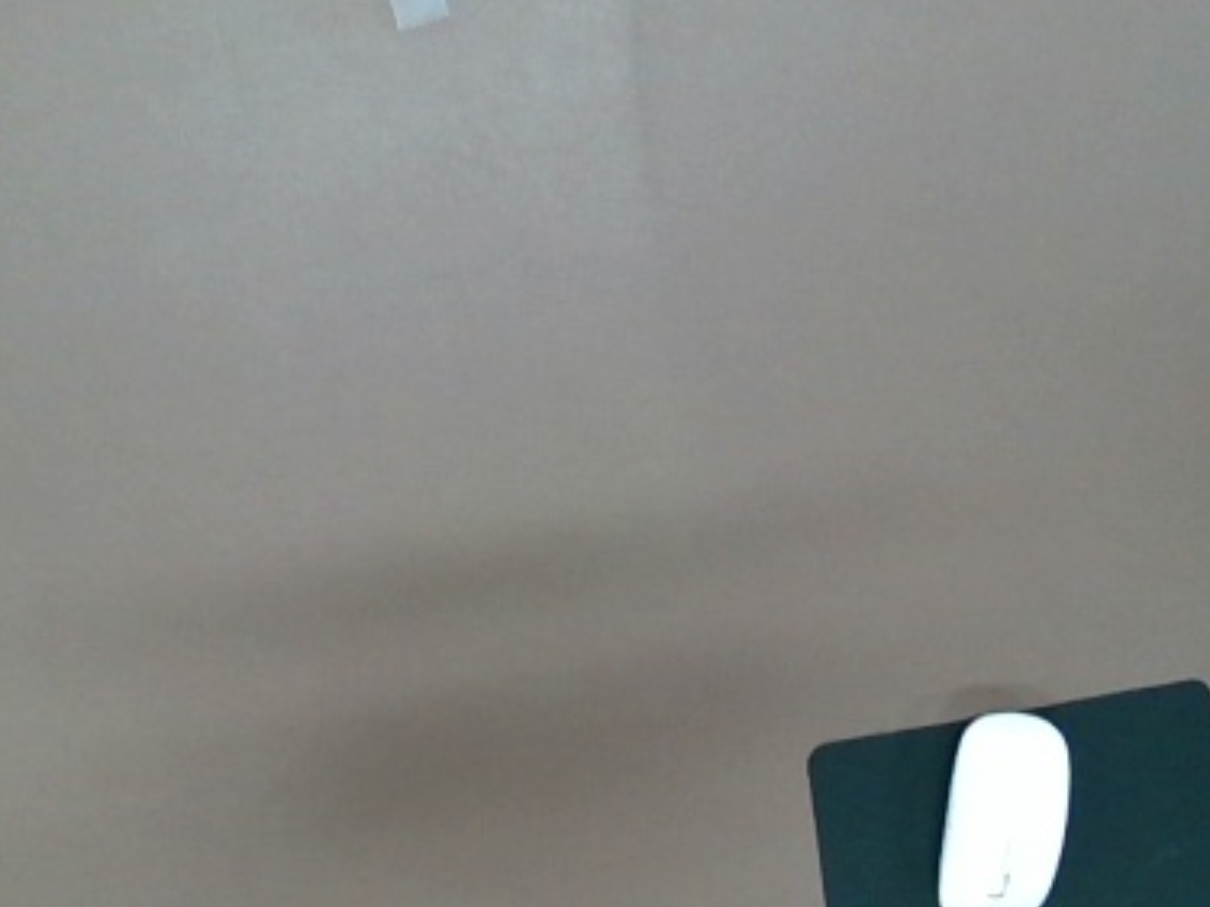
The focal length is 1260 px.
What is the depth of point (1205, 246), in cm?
58.1
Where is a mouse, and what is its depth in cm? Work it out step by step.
Pixel: (1008, 805)
Edges: (946, 811), (1065, 825)
Apparent size = sqrt((1065 - 946)^2 + (825 - 811)^2) = 120 px
Actual size ≈ 6.1 cm
Depth = focal length * actual size / apparent size = 1260 * 6.1 / 120 = 64.0 cm
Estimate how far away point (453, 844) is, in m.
0.64
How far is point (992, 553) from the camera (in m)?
0.61
